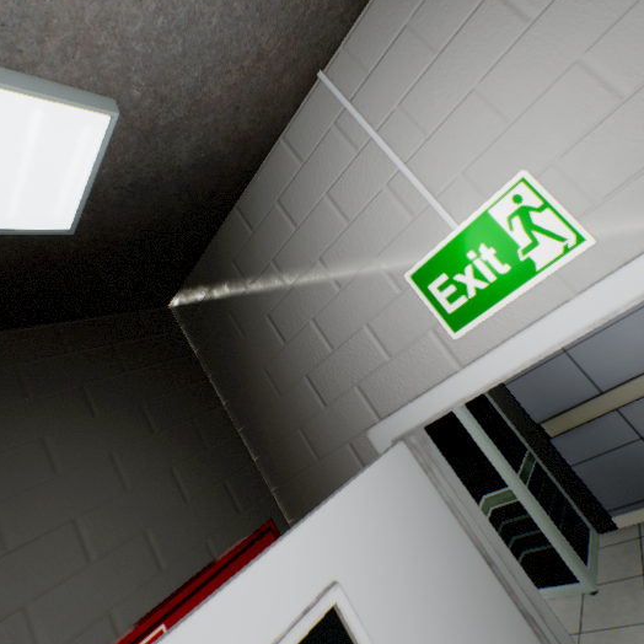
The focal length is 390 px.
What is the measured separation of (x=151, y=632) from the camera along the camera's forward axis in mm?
1186

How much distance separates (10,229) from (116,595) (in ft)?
4.24

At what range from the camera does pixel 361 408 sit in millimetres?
1614

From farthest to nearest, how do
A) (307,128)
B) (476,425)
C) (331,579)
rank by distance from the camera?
(476,425) > (307,128) > (331,579)

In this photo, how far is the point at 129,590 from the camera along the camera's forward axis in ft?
4.73

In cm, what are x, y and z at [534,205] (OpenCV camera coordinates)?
(60, -33, 111)

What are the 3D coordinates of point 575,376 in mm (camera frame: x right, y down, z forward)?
(2510, 528, 4025)

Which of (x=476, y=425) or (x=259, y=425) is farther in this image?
(x=476, y=425)

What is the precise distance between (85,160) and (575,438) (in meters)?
4.72

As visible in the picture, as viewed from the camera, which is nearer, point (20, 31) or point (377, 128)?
point (20, 31)

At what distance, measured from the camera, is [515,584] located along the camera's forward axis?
4.77ft

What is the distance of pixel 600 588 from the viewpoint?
350 cm

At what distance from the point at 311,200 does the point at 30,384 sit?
138 centimetres

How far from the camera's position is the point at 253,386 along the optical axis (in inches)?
77.6

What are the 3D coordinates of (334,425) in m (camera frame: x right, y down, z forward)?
(0.05, 0.44, 1.71)

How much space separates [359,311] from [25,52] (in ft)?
4.05

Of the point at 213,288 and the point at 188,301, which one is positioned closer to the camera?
the point at 213,288

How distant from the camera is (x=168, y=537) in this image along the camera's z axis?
5.29 feet

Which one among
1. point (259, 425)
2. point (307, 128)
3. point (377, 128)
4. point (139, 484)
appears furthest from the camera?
point (259, 425)

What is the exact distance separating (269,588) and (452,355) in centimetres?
87

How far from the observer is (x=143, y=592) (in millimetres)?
1461

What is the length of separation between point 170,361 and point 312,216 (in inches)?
43.7

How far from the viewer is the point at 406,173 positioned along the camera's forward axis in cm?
132
